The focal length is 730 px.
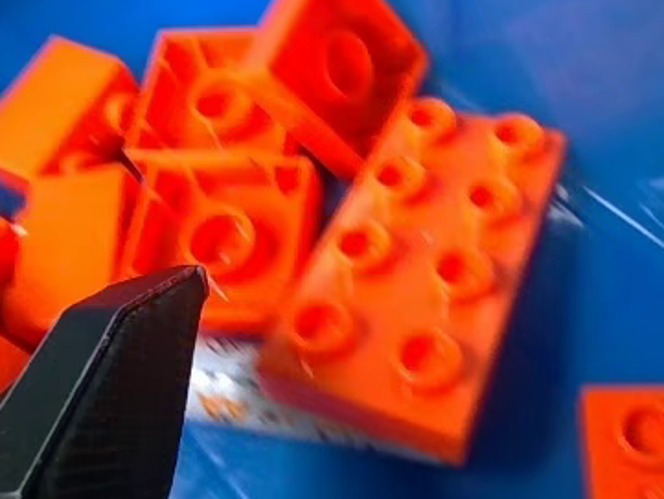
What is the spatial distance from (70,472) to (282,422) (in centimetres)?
5.8

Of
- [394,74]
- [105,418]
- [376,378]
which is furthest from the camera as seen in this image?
[394,74]

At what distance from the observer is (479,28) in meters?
0.13

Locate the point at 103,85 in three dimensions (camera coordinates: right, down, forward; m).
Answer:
(-0.047, -0.034, 0.149)

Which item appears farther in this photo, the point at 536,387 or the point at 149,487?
the point at 536,387

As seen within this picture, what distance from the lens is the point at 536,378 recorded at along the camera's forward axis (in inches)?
4.63

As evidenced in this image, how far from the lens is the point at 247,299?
4.78 inches

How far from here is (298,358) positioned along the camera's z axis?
106 millimetres

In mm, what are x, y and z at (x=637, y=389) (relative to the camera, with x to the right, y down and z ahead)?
(47, 22, 110)

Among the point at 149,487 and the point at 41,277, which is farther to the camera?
the point at 41,277

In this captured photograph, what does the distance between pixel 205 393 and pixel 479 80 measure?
7.7 cm

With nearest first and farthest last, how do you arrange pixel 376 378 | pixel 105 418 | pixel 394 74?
pixel 105 418 < pixel 376 378 < pixel 394 74

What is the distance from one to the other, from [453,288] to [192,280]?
3.7 cm

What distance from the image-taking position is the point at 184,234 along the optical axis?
0.415ft

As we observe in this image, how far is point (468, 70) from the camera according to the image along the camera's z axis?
139 millimetres

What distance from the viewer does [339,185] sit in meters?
0.14

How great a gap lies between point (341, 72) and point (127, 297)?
0.217 feet

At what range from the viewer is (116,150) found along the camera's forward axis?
5.97 inches

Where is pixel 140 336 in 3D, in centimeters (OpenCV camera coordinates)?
(-2.1, 0.9, 7.9)

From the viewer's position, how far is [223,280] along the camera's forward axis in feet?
0.40

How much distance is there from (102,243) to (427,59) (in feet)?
0.24

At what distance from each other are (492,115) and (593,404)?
59mm

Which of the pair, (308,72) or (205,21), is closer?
(308,72)
